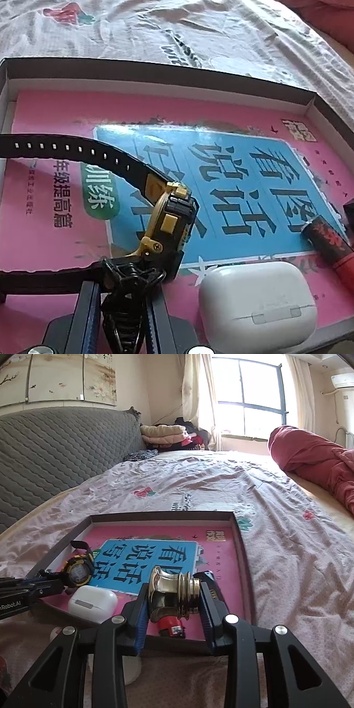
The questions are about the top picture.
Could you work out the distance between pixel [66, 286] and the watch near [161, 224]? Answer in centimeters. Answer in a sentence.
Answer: Measured point to point, pixel [66, 286] and the watch near [161, 224] are 4.4 centimeters apart.
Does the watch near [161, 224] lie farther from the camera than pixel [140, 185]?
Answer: No.
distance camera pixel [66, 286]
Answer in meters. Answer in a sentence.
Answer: Pixel [66, 286] has a depth from the camera of 0.113 meters.
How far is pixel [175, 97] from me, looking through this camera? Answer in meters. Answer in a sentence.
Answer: Pixel [175, 97] is at a depth of 0.283 meters.
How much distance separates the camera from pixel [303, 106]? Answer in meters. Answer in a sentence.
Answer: The camera is separated from pixel [303, 106] by 0.333 meters.
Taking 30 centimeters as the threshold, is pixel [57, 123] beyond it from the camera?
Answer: No.
